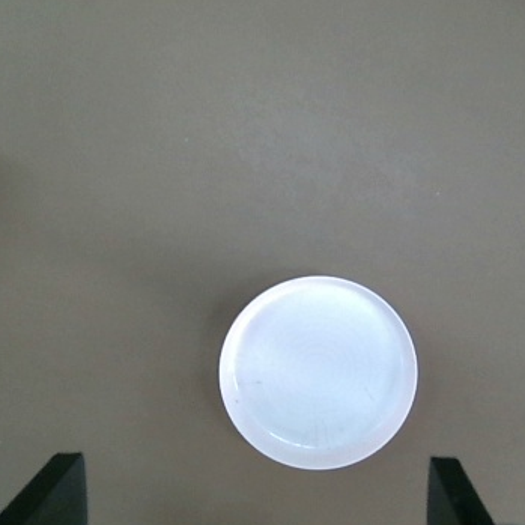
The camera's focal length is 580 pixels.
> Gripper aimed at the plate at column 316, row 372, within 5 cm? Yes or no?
No
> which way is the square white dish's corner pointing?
No corners, the white dish is round
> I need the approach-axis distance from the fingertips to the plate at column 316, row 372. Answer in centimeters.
38.1 cm
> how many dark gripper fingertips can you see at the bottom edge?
Two, one each side
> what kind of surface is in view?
It's a plain, smooth grey-brown surface.
